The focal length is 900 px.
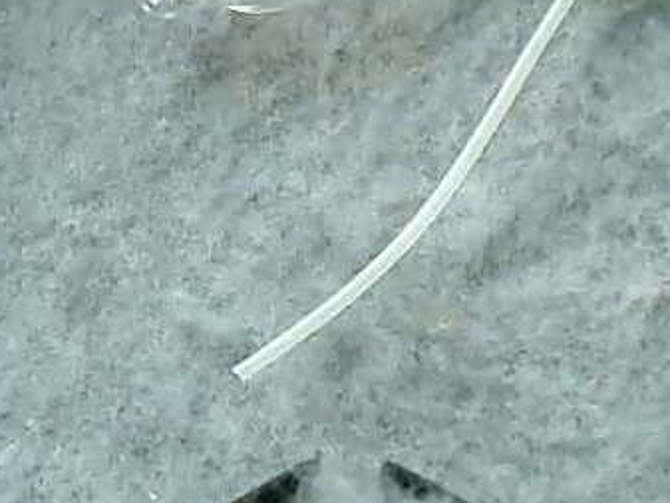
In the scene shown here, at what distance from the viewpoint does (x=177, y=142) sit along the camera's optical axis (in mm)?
207

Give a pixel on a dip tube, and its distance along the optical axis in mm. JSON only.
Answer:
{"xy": [422, 219], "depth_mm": 173}

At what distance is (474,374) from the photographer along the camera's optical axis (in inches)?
6.25

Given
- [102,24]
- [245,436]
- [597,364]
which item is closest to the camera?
[597,364]

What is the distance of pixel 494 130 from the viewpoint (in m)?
0.17

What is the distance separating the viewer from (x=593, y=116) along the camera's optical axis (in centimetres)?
16.4

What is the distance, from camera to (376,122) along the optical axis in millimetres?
184

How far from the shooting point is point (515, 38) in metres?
0.18

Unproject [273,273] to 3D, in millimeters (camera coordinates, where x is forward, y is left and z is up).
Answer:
(184, 13, -5)

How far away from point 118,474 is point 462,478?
76 millimetres

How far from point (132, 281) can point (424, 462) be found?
0.265 ft

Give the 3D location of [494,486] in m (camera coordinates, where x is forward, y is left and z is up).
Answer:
(0.151, -0.027, -0.040)

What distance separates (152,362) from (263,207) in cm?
4.1

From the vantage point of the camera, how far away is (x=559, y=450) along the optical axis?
0.486 ft

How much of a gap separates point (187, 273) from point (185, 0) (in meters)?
0.07

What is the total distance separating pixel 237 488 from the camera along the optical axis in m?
0.17

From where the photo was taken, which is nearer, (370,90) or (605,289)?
(605,289)

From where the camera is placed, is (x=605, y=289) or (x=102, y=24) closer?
(x=605, y=289)
